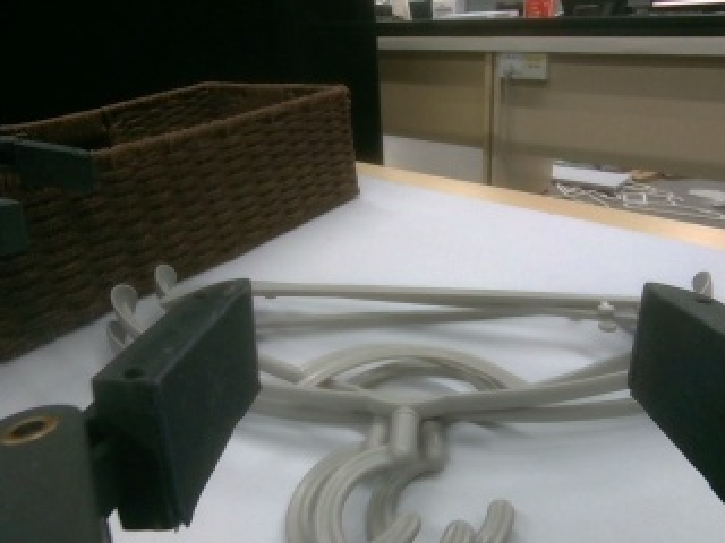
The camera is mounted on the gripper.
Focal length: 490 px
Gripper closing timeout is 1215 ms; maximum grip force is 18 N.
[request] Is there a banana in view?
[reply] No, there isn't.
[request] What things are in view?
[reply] Grey hangers, a brown woven basket, black gripper fingers, a white tabletop, a wall socket
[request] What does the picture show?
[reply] A dark two-fingered gripper is over a few grey plastic hangers on a white surface, with a brown woven basket beside them.
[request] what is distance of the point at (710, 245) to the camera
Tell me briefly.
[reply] About 15.9 inches from the camera.
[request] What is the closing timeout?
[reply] 1215 ms
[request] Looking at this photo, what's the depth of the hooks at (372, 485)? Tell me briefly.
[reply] Looks like 9.4 inches.
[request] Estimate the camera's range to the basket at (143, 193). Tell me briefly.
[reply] 15.6 inches, roughly.
